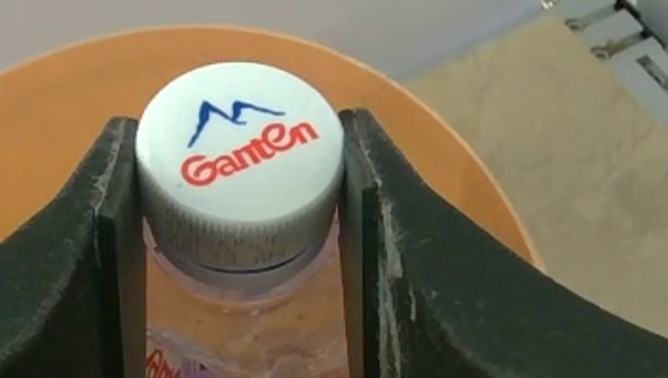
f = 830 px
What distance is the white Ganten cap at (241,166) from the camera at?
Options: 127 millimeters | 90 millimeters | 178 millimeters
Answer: 127 millimeters
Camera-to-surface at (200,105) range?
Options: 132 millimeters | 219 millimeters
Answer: 132 millimeters
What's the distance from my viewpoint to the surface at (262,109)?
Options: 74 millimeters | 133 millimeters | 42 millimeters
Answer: 133 millimeters
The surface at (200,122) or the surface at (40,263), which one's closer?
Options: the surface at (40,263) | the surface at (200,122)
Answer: the surface at (40,263)
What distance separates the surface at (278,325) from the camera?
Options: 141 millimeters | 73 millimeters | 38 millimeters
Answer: 141 millimeters
